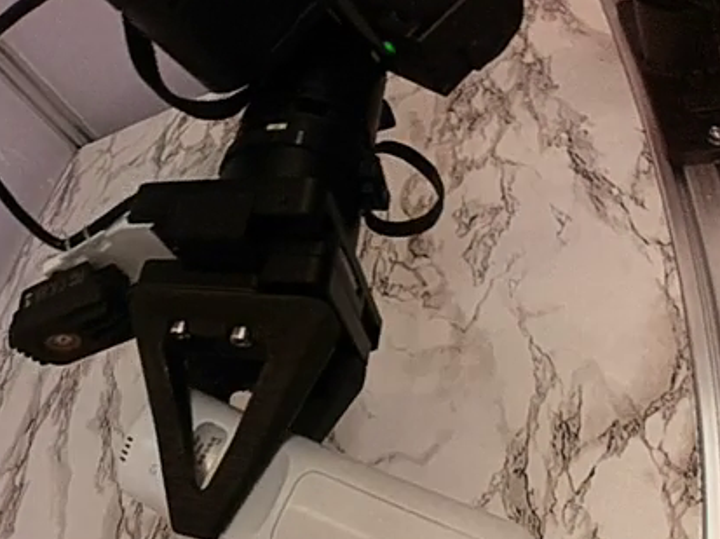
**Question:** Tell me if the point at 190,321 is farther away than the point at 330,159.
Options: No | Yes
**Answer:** No

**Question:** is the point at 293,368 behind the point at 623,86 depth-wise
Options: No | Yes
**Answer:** No

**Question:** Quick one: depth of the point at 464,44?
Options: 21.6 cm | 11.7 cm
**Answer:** 21.6 cm

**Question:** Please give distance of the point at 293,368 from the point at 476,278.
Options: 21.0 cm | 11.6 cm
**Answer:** 21.0 cm

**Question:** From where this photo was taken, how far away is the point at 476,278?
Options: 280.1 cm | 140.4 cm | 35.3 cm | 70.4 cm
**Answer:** 35.3 cm

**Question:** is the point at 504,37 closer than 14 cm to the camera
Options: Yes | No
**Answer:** No

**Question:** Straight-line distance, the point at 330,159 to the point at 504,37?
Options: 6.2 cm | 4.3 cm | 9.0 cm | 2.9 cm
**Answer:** 9.0 cm

